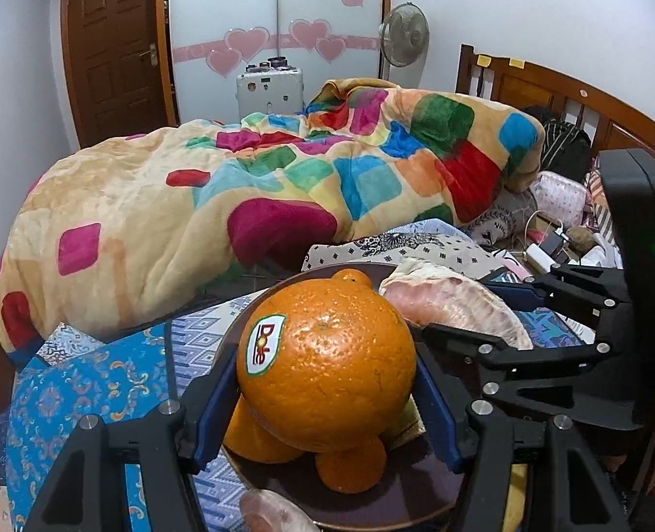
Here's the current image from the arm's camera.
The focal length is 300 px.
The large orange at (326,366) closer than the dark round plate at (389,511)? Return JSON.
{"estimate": true}
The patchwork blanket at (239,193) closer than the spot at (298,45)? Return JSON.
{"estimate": true}
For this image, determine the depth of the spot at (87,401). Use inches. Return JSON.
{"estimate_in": 6.1}
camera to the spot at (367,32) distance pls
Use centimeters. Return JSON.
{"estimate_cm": 159.3}
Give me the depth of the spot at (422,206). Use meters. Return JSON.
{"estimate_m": 0.486}
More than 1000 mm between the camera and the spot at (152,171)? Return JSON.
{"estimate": false}
